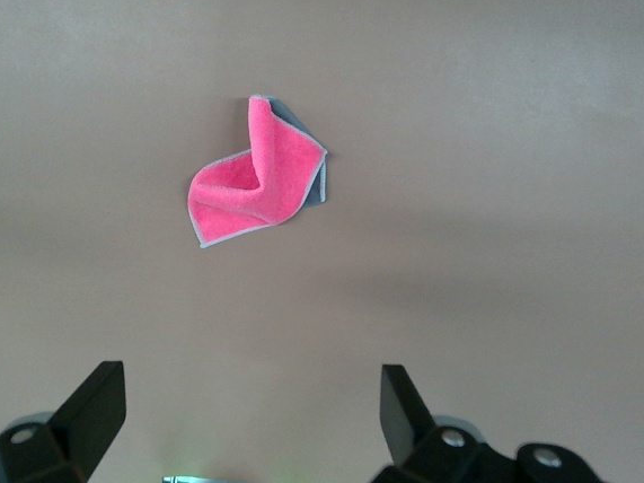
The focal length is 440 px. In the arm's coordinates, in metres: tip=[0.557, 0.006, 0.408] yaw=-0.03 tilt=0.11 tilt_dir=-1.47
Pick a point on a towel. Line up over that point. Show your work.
Towel: at (256, 177)
Where the gripper would land: (269, 193)
Gap right in the image: about -0.017 m
Gap up in the image: about 0.017 m
Image right, in the arm's axes = (cos(yaw), sin(yaw)) = (cos(-0.03), sin(-0.03)) = (1.000, -0.030)
Image up, in the arm's axes = (-sin(yaw), cos(yaw)) = (0.030, 1.000)
Move = gap right * image right + gap up * image up = -0.017 * (1.000, -0.030) + 0.017 * (0.030, 1.000) = (-0.016, 0.018) m
Goal = tip + move = (0.557, 0.006) + (-0.016, 0.018) = (0.541, 0.024) m
Length of the move = sqrt((-0.016)^2 + 0.018^2) = 0.024 m
Lined up to begin with (within 0.02 m)? 0.024 >= 0.02, so no
